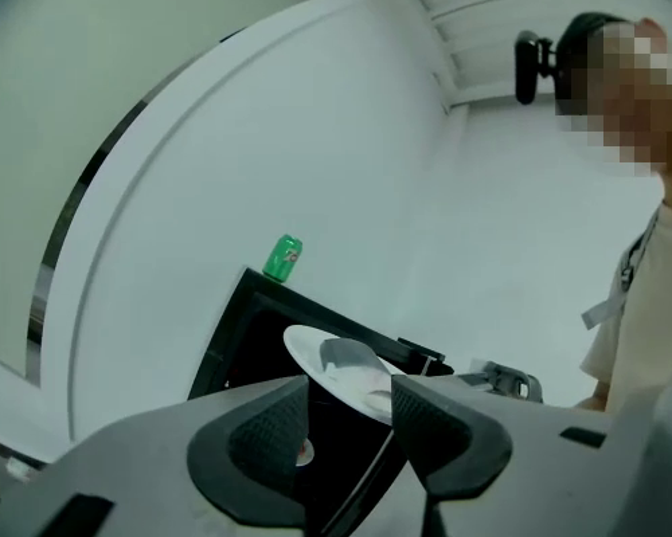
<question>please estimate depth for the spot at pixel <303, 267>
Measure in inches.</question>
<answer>About 25.8 inches.</answer>
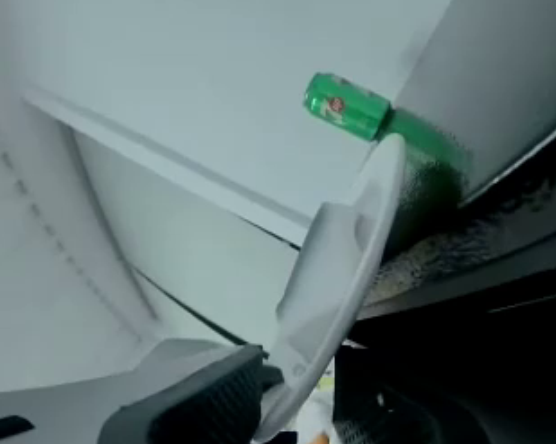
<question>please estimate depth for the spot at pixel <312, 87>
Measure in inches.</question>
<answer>About 12.9 inches.</answer>
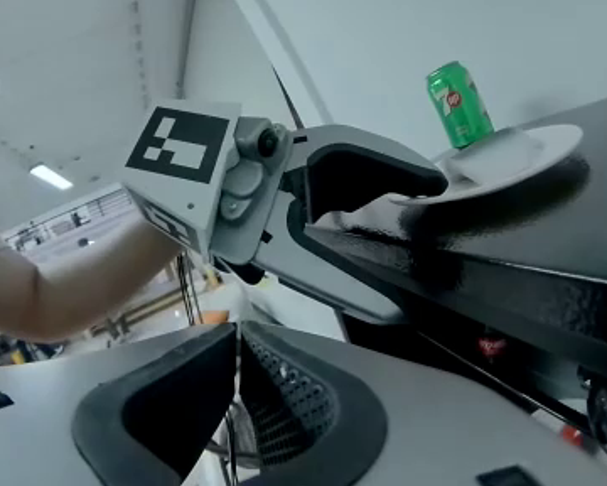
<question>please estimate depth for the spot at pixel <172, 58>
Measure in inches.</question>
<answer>About 64.5 inches.</answer>
